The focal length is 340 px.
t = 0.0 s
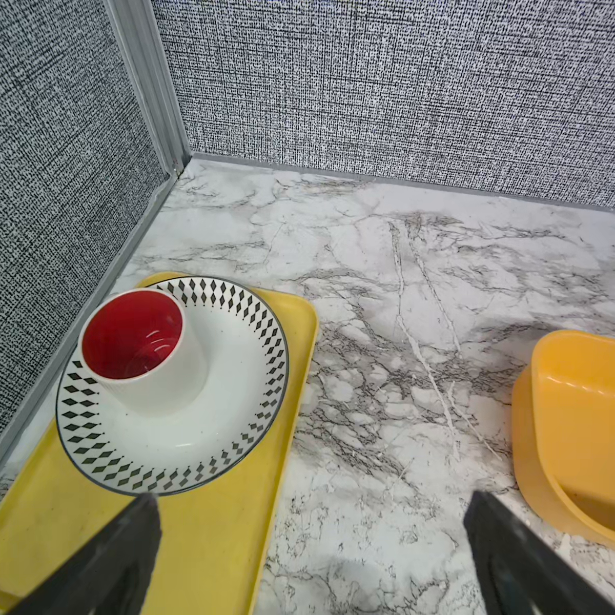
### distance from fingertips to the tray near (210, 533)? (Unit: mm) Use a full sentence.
Right now, the tray near (210, 533) is 224 millimeters from the gripper tips.

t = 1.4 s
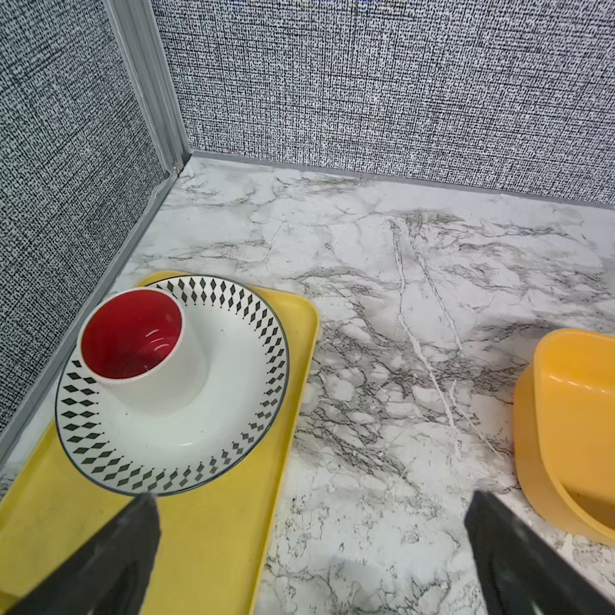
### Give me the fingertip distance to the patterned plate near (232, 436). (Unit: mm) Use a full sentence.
The Euclidean distance from the gripper fingertips to the patterned plate near (232, 436) is 219 millimeters.

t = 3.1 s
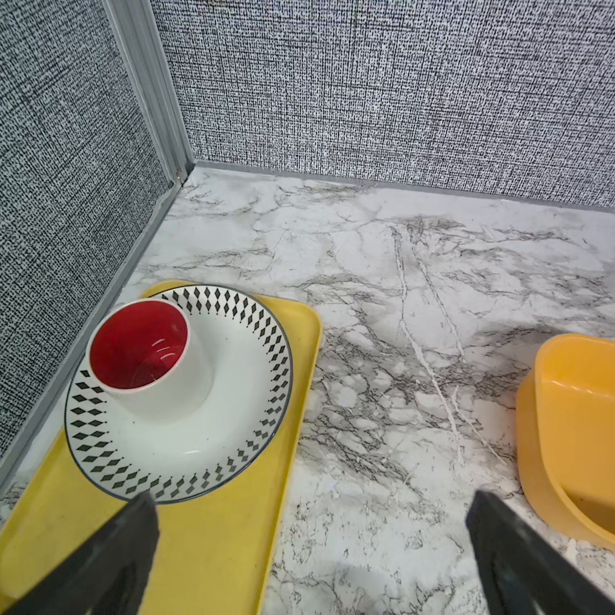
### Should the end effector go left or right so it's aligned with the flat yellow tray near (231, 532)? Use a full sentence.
From the hand's current position, the flat yellow tray near (231, 532) is to the left.

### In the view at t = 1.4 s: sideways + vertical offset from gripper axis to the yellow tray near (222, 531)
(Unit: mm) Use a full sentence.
In the wrist camera view, aligning the jaws with the yellow tray near (222, 531) takes a move of 68 millimeters left and 179 millimeters down.

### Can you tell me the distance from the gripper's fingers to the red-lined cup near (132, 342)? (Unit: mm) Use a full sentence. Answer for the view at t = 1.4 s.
The Euclidean distance from the gripper fingertips to the red-lined cup near (132, 342) is 263 millimeters.

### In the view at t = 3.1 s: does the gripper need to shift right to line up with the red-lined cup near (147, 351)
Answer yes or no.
No.

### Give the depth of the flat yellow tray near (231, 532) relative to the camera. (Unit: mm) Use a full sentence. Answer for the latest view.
The camera's distance to the flat yellow tray near (231, 532) comes out to 278 millimeters.

